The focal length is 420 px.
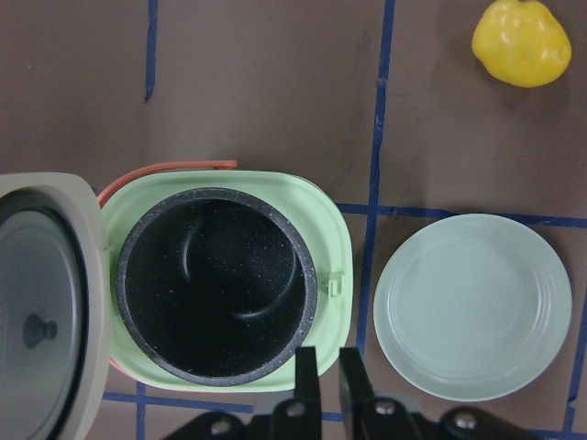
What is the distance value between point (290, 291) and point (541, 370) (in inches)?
10.93

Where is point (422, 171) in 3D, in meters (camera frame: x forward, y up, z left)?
(0.441, 0.047, -0.128)

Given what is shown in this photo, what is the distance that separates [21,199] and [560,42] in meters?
0.437

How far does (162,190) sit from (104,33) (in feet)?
0.837

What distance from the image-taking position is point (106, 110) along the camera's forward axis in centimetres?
45.3

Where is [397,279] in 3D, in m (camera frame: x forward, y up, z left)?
(0.436, -0.064, -0.101)

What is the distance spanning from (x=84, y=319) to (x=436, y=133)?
35.7 centimetres

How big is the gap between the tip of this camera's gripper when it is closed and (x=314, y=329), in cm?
14.5

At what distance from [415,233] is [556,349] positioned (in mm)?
191

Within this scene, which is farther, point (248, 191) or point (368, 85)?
point (368, 85)

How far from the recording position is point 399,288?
0.439 m

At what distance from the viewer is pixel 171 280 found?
1.192ft

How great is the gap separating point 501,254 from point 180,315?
0.320 metres

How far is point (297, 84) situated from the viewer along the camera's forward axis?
1.437ft

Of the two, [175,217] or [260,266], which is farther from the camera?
[260,266]

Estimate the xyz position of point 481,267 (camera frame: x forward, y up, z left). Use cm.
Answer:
(44.0, -5.2, -18.9)

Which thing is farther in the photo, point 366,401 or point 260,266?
point 260,266

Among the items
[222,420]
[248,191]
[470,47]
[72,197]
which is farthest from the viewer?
[470,47]

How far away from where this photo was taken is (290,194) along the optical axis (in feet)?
0.941

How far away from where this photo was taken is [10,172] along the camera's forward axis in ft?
1.530

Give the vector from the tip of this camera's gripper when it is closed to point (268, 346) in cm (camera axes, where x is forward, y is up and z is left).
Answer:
(16.1, -3.8, 3.4)

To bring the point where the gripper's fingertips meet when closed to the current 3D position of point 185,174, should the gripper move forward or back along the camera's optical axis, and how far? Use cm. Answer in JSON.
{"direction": "forward", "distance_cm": 12.3}

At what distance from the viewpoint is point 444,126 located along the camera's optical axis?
0.434 metres

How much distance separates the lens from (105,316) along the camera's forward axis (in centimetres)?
28.1

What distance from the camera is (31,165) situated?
0.465 m

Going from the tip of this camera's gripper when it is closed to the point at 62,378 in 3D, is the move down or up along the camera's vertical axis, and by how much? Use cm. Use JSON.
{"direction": "down", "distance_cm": 3.9}

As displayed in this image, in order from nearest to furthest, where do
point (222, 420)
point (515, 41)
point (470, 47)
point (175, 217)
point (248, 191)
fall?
point (222, 420) → point (248, 191) → point (175, 217) → point (515, 41) → point (470, 47)
